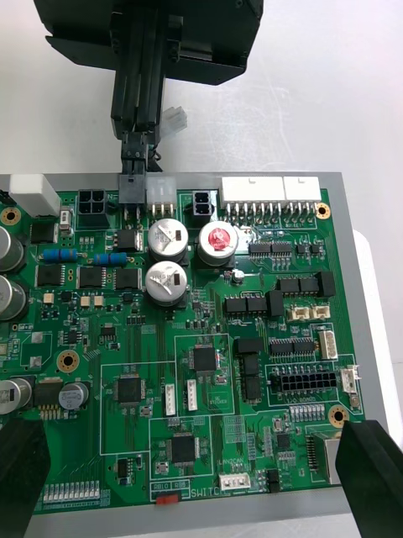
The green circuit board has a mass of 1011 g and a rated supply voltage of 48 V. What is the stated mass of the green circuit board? 1011 g
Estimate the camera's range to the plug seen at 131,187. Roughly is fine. 152 mm
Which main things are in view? Circuit board, connectors, capacitors, chips, black gripper parts
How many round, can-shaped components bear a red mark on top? One round component bears a red mark on top.
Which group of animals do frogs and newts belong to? Frogs and newts belong to the amphibians.
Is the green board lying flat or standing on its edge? Lying flat
